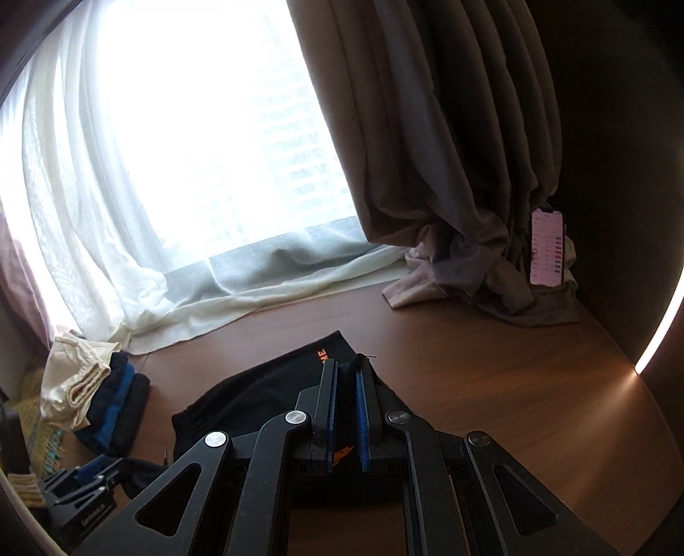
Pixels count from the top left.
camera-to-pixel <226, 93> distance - 0.347 m.
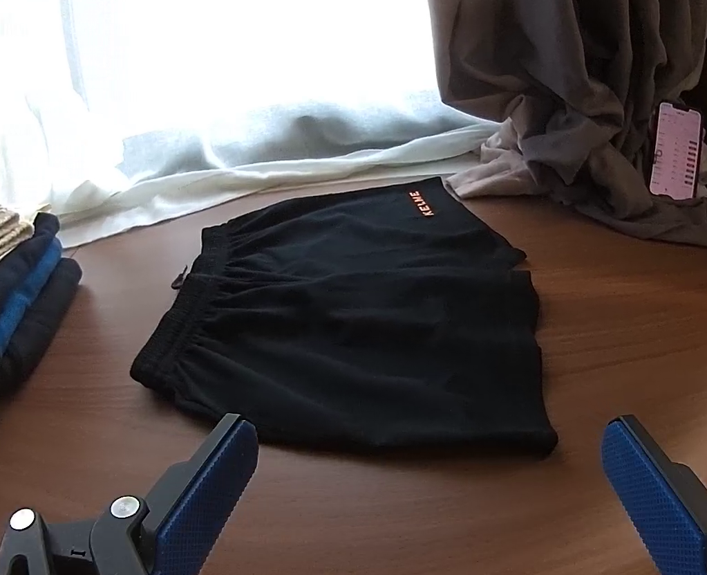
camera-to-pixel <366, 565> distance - 0.205 m.
